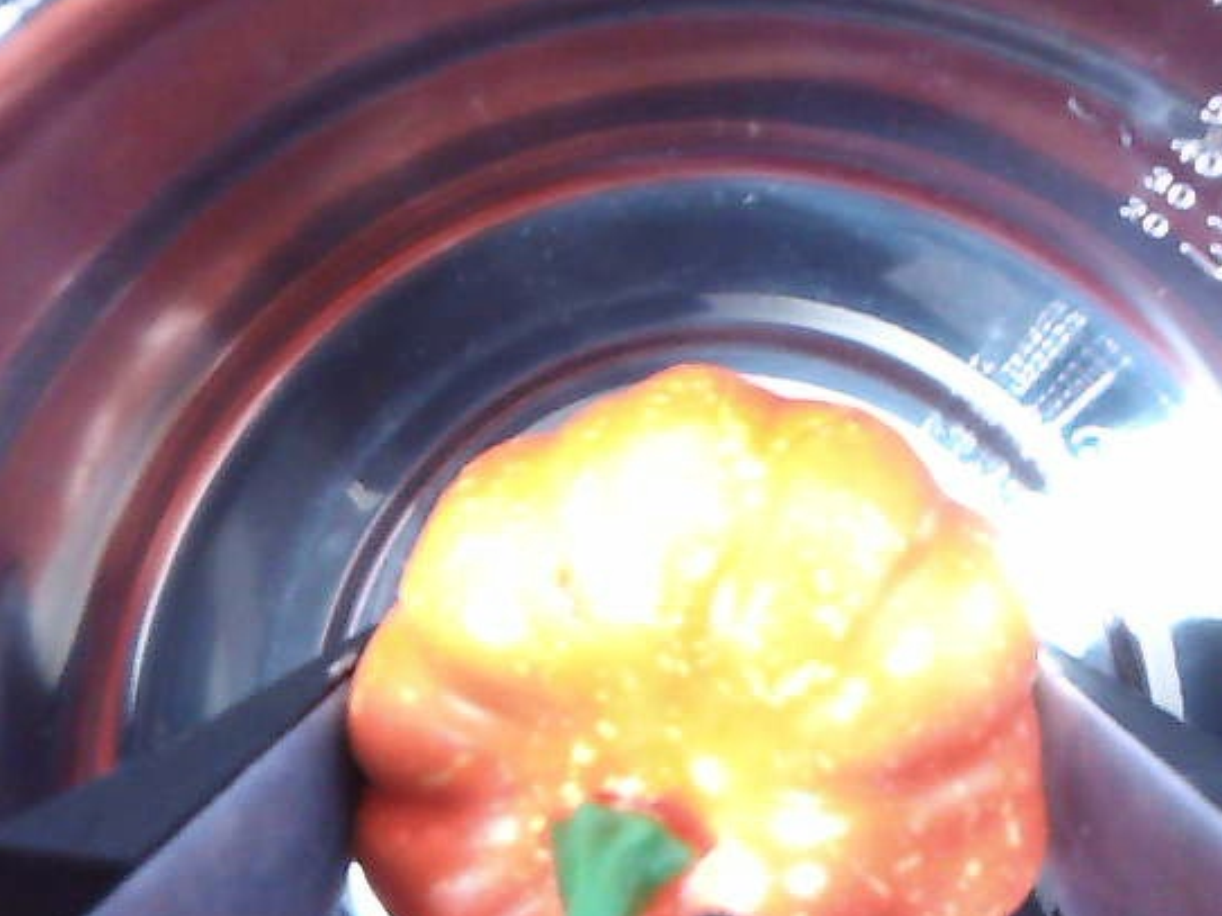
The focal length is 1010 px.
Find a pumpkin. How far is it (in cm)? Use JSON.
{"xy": [694, 698], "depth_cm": 9.1}
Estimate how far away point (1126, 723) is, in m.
0.105
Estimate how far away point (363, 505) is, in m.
0.180
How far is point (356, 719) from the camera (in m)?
0.102
